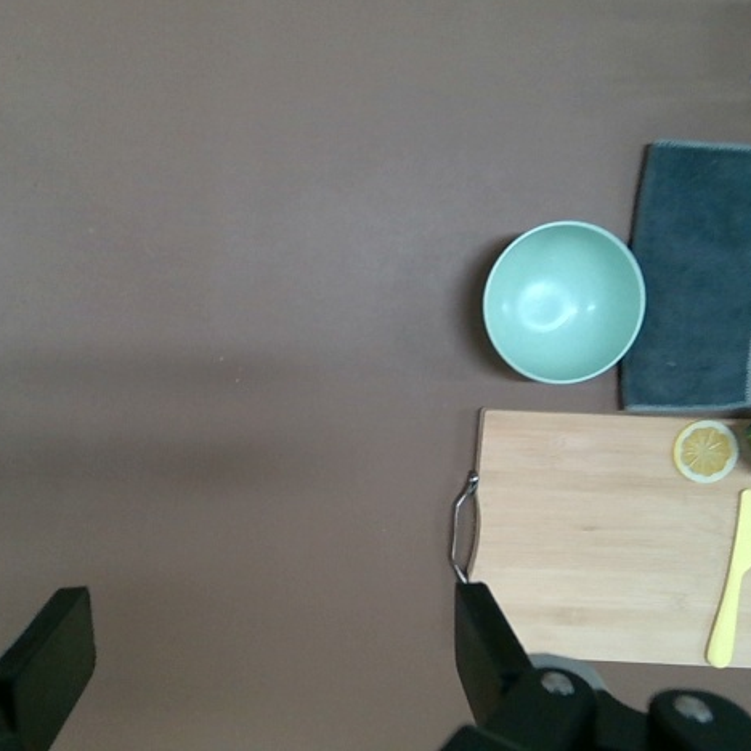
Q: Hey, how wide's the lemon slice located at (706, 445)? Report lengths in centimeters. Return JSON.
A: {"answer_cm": 5.9}
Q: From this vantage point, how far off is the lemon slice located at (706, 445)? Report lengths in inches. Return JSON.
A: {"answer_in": 22.1}
